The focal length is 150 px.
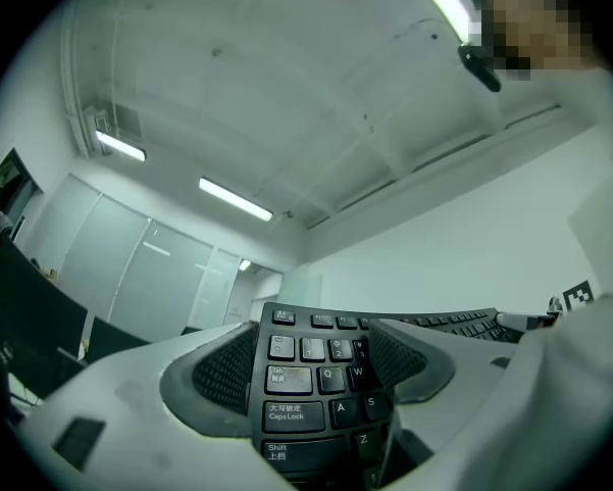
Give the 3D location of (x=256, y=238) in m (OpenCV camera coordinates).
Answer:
(-0.948, -0.136, 2.846)

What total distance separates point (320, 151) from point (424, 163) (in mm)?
1523

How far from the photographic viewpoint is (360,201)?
2533mm

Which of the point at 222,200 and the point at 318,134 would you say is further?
the point at 222,200

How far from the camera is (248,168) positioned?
2.413 meters

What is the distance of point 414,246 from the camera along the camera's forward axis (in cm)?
137.8

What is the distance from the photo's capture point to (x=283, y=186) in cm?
271.4

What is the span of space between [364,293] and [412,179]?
171.1 centimetres

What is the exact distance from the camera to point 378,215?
7.274 ft

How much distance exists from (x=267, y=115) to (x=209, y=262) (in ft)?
7.514

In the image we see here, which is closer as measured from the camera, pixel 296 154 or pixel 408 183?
pixel 408 183

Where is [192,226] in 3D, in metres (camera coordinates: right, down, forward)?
(-1.857, -0.317, 2.178)

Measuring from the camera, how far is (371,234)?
219.0 cm

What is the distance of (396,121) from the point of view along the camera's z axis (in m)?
1.428

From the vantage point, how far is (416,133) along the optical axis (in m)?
1.469

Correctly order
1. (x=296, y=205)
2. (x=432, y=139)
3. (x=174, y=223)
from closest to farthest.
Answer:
1. (x=432, y=139)
2. (x=174, y=223)
3. (x=296, y=205)

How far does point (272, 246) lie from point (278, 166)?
1482 mm

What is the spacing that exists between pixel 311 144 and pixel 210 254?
7.463 feet

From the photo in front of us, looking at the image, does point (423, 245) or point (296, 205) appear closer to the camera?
point (423, 245)

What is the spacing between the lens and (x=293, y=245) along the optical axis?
3.324m

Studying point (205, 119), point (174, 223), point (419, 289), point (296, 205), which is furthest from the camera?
point (296, 205)

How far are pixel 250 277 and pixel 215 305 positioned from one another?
3.113m

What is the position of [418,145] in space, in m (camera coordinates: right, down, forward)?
(1.537, -1.393, 1.608)
